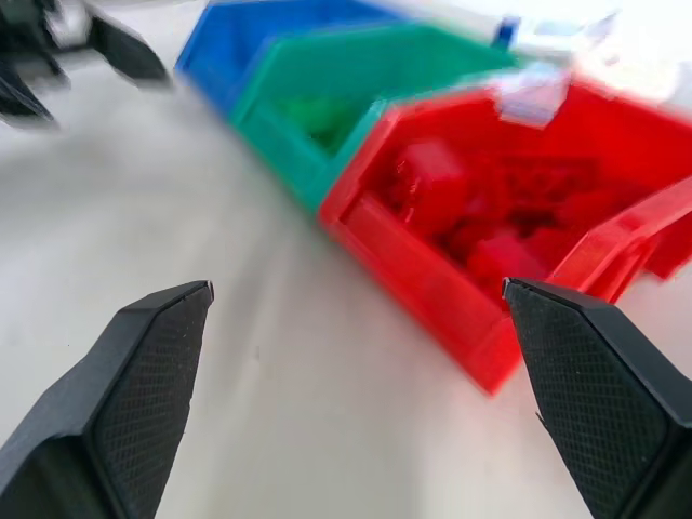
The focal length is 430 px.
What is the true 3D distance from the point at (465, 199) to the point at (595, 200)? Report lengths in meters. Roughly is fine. My estimate is 0.07 m.
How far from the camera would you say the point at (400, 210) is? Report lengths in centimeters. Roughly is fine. I'd say 21 cm.
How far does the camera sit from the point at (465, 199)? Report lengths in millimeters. Roughly 202 mm.
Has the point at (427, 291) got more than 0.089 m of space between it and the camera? yes
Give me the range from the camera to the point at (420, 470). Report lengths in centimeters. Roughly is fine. I'd estimate 16 cm.
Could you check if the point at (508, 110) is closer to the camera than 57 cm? yes
